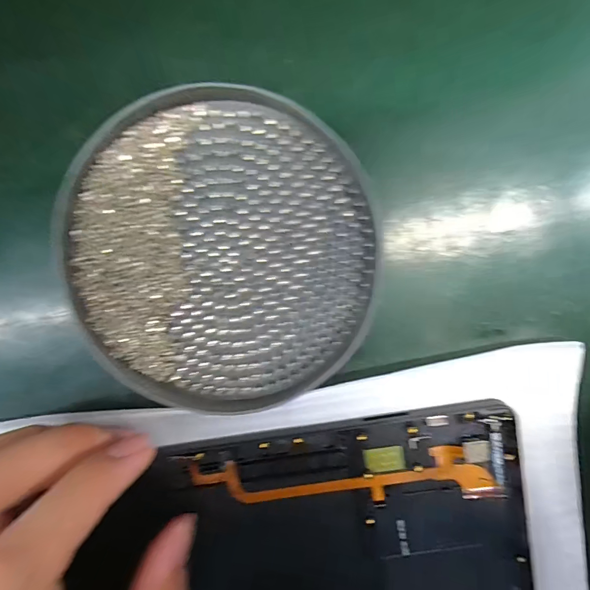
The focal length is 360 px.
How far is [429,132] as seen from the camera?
0.752 meters

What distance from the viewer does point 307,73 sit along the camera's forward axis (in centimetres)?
70.3

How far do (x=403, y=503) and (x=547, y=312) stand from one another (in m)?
0.099

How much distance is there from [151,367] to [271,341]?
48mm

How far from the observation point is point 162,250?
0.438 ft

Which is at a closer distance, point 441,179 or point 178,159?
point 178,159

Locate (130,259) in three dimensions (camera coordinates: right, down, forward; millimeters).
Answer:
(-61, -13, 134)

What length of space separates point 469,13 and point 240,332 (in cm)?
82.1

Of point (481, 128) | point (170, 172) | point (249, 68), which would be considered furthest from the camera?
point (481, 128)

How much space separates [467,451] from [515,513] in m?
0.035

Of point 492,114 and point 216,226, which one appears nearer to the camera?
point 216,226

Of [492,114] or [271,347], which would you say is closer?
[271,347]

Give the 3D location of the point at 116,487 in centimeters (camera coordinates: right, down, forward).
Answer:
(-6.0, 6.5, 12.1)

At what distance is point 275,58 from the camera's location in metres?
0.673

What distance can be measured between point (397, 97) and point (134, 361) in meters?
0.792

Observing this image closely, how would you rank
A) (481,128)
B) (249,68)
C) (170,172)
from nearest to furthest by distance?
1. (170,172)
2. (249,68)
3. (481,128)

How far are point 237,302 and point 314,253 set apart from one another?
0.114 feet

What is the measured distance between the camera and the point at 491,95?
2.293ft

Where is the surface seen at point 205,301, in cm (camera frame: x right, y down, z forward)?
(-3.5, 0.2, 13.9)

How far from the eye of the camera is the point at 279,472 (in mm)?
152

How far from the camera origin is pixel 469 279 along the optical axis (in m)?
0.146

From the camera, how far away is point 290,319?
13.8 cm

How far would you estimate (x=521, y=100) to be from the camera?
2.224ft
